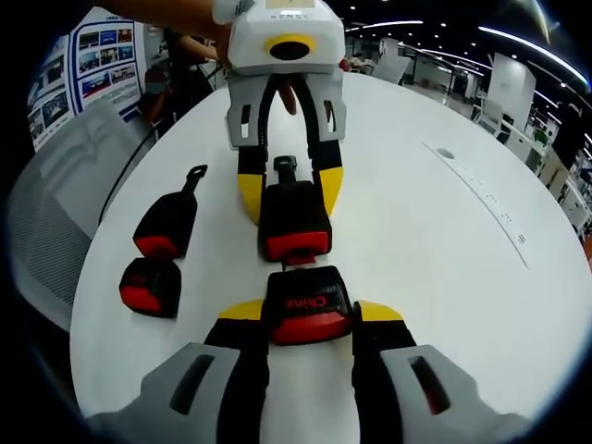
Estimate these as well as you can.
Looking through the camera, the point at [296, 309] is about 102 millimeters away.
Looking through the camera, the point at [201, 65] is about 728 millimeters away.
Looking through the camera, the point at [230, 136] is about 142 millimeters away.
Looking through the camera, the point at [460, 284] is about 122 millimeters away.
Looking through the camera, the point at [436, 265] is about 139 millimeters away.
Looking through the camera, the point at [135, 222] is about 177 millimeters away.
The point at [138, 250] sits 150 millimeters from the camera.
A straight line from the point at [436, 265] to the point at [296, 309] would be 127 millimeters long.
